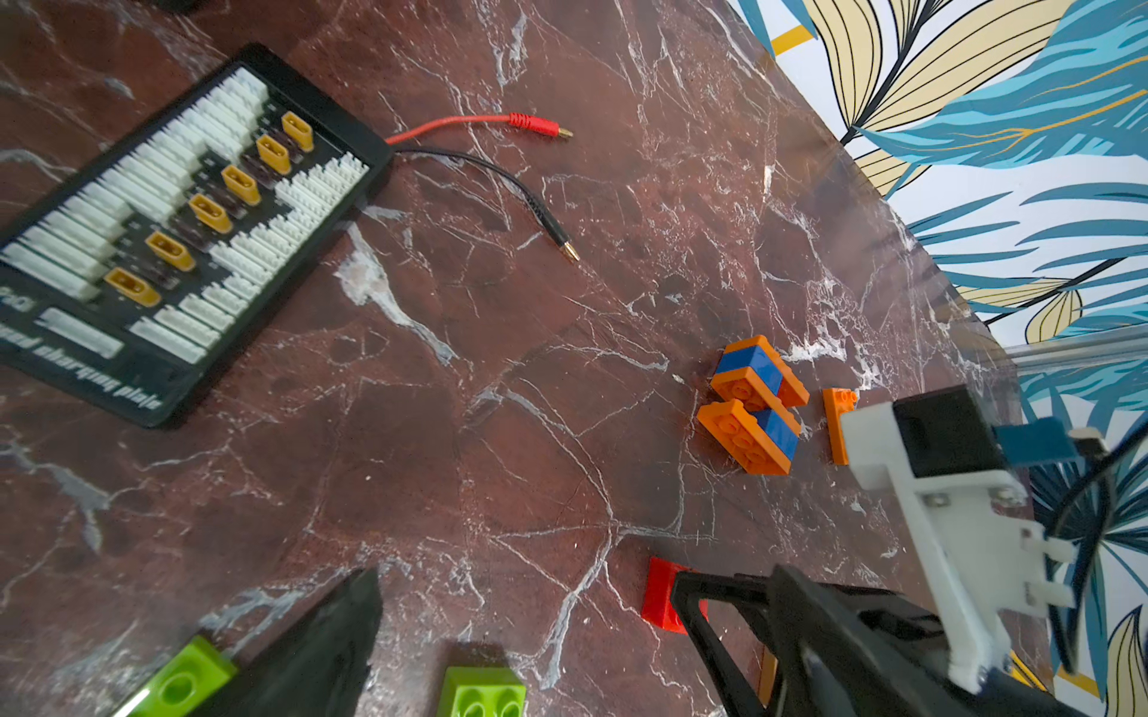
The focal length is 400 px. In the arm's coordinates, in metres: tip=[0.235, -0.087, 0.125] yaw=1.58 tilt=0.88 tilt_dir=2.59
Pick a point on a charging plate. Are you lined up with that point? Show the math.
Charging plate: pixel (154, 236)
Where the gripper would land if it went straight down: (440, 525)
Error right in the picture ≈ -0.111 m
Error up in the picture ≈ 0.098 m
Picture right, in the arm's axes = (cos(yaw), sin(yaw)) = (cos(1.58), sin(1.58)) = (-0.009, 1.000)
Picture up, in the arm's axes = (-sin(yaw), cos(yaw)) = (-1.000, -0.009)
Move = error right × picture right + error up × picture up = -0.111 × (-0.009, 1.000) + 0.098 × (-1.000, -0.009) = (-0.097, -0.112) m
New position = tip + move = (0.235, -0.087) + (-0.097, -0.112) = (0.138, -0.199) m
Length of the move = √((-0.097)² + (-0.112)²) = 0.148 m
Lined up (within 0.02 m)? 0.148 ≥ 0.02, so no
